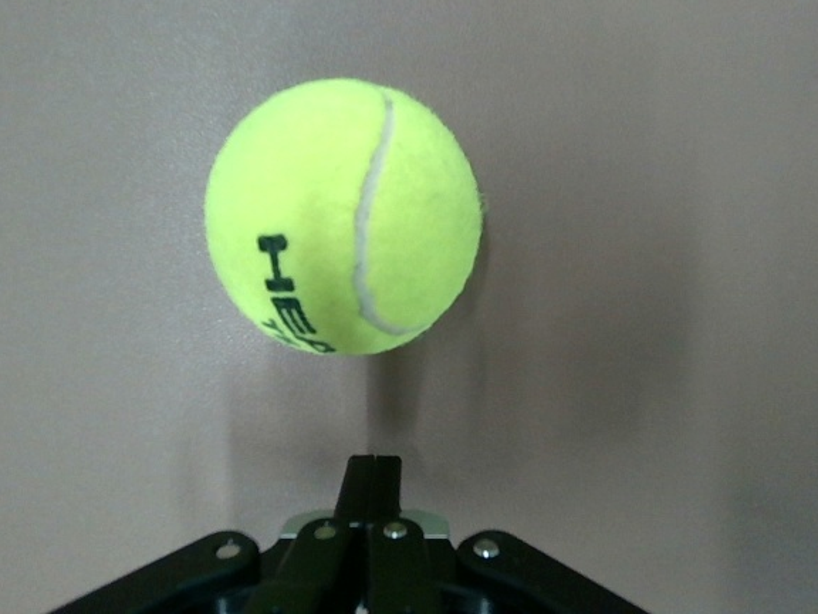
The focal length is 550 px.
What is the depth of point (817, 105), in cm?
16.7
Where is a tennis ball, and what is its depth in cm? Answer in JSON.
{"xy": [344, 209], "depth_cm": 10.8}
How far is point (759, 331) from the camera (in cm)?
17.1
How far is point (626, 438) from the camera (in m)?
0.171
